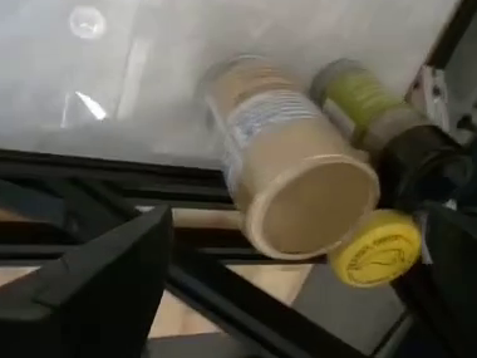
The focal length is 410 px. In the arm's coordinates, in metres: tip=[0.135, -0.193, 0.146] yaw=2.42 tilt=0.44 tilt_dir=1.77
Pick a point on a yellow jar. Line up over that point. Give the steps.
Yellow jar: pixel (368, 241)
Where the gripper would land: (187, 39)
Error right in the picture ~ 0.062 m
Error up in the picture ~ -0.078 m
Picture right, in the arm's axes = (cos(yaw), sin(yaw)) = (cos(2.42), sin(2.42)) = (-0.751, 0.661)
Picture up, in the arm's axes = (-sin(yaw), cos(yaw)) = (-0.661, -0.751)
Move = error right * picture right + error up * picture up = 0.062 * (-0.751, 0.661) + (-0.078) * (-0.661, -0.751) = (0.005, 0.100) m
New position = tip + move = (0.135, -0.193) + (0.005, 0.100) = (0.140, -0.093) m
Length of the move = sqrt(0.005**2 + 0.100**2) = 0.100 m
Already lined up (within 0.02 m)? 0.100 >= 0.02, so no
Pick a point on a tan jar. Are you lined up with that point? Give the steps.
Tan jar: pixel (286, 179)
Where the gripper would land: (187, 39)
Error right in the picture ~ 0.015 m
Error up in the picture ~ -0.023 m
Picture right, in the arm's axes = (cos(yaw), sin(yaw)) = (cos(2.42), sin(2.42)) = (-0.751, 0.661)
Picture up, in the arm's axes = (-sin(yaw), cos(yaw)) = (-0.661, -0.751)
Move = error right * picture right + error up * picture up = 0.015 * (-0.751, 0.661) + (-0.023) * (-0.661, -0.751) = (0.004, 0.027) m
New position = tip + move = (0.135, -0.193) + (0.004, 0.027) = (0.139, -0.166) m
Length of the move = sqrt(0.004**2 + 0.027**2) = 0.027 m
Lined up (within 0.02 m)? 0.027 >= 0.02, so no
